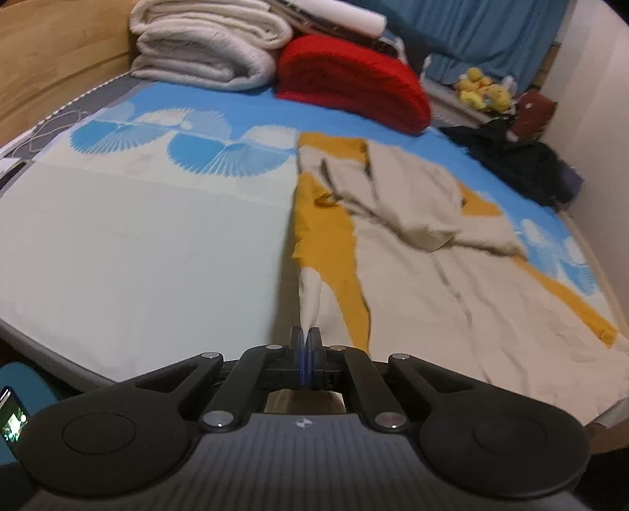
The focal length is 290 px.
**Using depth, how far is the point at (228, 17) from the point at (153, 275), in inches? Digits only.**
37.6

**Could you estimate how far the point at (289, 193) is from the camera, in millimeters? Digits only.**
554

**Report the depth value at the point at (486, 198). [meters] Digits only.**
0.823

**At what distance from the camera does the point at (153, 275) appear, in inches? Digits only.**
14.3

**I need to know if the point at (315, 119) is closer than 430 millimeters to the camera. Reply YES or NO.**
NO

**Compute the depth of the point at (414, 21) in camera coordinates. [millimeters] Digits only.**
1459

